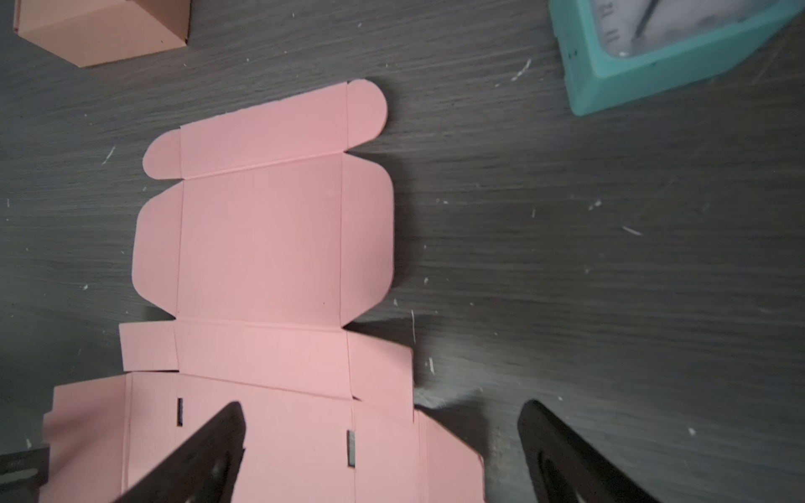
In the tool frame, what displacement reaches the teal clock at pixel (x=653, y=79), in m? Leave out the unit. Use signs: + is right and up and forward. 0.11, 0.10, 0.07
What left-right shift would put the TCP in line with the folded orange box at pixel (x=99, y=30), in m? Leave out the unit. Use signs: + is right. -0.22
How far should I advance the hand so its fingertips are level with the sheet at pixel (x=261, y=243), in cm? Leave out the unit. 11
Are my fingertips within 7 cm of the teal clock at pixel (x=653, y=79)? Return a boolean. False
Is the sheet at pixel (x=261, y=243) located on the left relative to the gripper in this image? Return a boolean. True
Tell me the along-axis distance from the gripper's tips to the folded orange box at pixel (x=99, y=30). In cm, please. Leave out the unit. 21
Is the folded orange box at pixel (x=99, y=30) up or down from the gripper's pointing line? up
